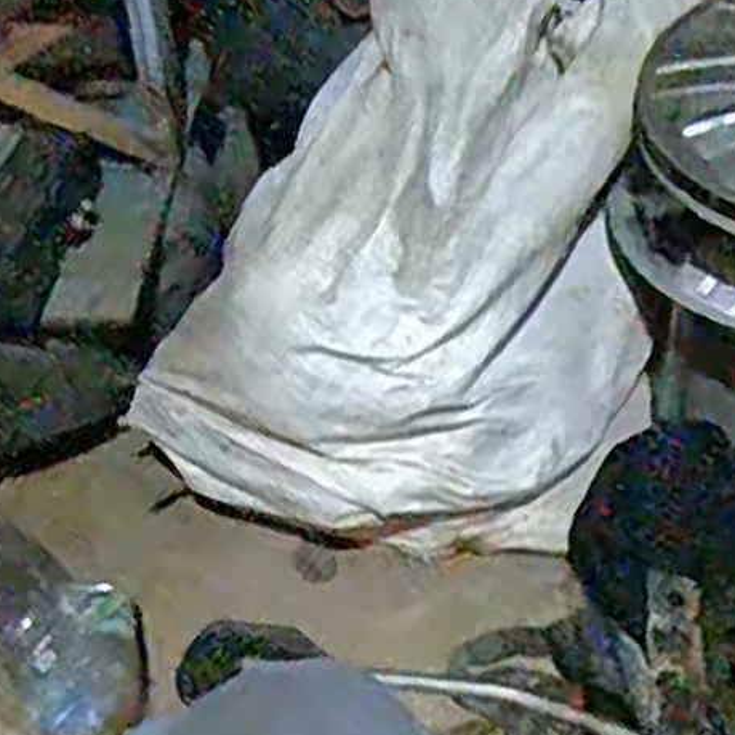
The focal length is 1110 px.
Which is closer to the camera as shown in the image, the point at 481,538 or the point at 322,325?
the point at 322,325

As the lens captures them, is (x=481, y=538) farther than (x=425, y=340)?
Yes

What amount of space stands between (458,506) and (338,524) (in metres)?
0.106

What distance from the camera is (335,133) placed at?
3.194 ft

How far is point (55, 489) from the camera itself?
107.5cm

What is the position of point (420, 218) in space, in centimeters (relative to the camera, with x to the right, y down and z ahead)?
(4.4, -12.4, 92.3)

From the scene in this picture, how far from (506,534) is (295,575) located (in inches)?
7.85

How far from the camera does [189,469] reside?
1.050 m

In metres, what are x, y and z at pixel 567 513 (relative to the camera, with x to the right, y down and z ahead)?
(0.183, 0.133, 1.024)

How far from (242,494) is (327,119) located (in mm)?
349

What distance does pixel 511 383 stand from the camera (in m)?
0.942

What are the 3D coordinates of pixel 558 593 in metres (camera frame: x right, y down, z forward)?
(0.173, 0.205, 1.022)

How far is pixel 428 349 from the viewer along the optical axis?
895 millimetres

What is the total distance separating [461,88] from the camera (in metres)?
0.975

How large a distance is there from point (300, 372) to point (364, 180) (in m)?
0.170

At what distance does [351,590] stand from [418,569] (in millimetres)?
66

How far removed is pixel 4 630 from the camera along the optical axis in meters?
0.943

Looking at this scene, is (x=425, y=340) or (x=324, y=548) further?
(x=324, y=548)

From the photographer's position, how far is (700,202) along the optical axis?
0.873m

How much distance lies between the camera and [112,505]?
1.107m

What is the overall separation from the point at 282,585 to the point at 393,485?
0.554ft
